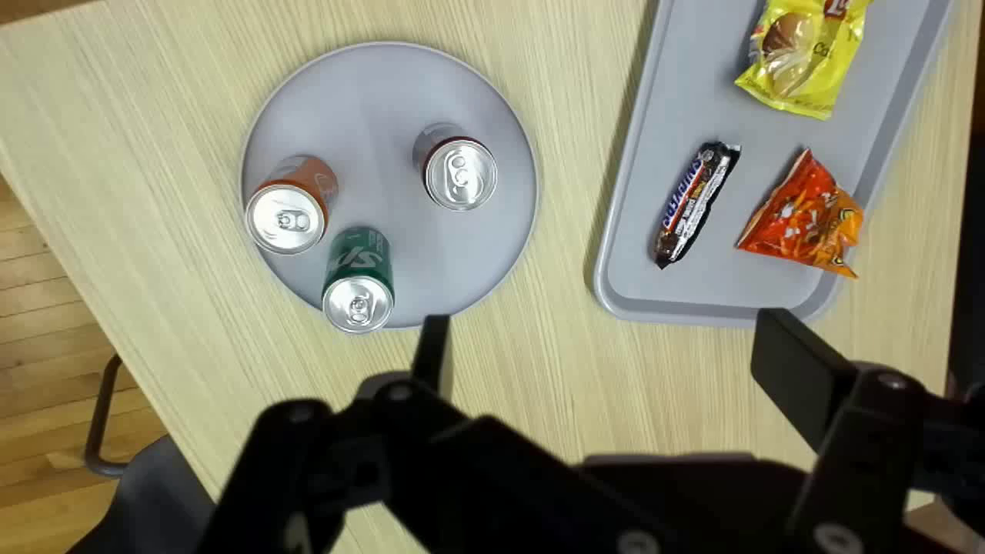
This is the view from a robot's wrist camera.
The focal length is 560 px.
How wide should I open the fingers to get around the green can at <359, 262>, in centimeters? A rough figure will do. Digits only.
5
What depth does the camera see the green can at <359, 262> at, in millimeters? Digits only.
448
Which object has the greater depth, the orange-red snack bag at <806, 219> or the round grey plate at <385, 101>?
orange-red snack bag
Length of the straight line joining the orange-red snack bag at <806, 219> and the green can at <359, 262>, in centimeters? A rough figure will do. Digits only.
44
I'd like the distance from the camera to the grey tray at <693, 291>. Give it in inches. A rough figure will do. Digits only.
25
